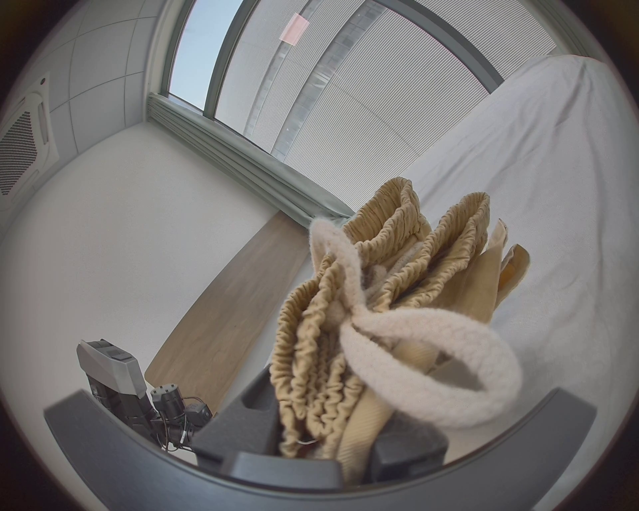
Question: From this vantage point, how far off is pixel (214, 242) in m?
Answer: about 1.035 metres

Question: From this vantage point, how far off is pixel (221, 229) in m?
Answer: about 1.104 metres

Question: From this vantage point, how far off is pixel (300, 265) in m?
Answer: about 1.226 metres

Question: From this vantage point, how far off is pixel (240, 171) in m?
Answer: about 1.222 metres

